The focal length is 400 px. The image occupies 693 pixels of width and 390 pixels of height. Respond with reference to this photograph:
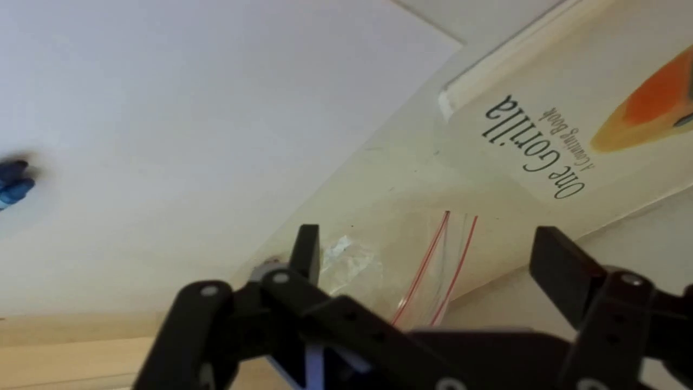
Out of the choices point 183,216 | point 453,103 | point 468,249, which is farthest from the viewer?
point 468,249

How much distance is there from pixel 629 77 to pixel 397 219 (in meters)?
0.14

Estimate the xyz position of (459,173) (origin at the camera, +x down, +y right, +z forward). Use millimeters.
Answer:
(-13, 63, 225)

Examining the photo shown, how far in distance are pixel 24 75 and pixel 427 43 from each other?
12.6 centimetres

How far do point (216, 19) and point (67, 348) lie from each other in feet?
1.01

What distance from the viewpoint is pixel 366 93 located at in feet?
0.51

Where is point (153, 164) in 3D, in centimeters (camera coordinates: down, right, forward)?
(-1.3, -8.0, 16.2)

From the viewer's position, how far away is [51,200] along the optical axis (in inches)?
6.54

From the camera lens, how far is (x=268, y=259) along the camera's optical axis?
268 mm

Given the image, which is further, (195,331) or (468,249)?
(468,249)

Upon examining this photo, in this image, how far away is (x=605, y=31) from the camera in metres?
0.14

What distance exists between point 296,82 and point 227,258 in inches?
5.83

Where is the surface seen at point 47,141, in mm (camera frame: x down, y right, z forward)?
(-19, -105, 139)

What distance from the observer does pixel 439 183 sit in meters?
0.23

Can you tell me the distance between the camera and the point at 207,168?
17.2cm

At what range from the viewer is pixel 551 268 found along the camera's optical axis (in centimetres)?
14.4

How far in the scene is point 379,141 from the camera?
0.601 ft

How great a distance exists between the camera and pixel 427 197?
0.24 metres

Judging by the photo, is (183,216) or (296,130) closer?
(296,130)

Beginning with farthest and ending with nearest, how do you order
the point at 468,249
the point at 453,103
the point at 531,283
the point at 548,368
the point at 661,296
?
the point at 531,283 → the point at 468,249 → the point at 453,103 → the point at 661,296 → the point at 548,368

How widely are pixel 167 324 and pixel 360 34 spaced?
10.3cm

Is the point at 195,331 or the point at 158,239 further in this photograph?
the point at 158,239

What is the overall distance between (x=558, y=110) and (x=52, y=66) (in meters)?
0.19
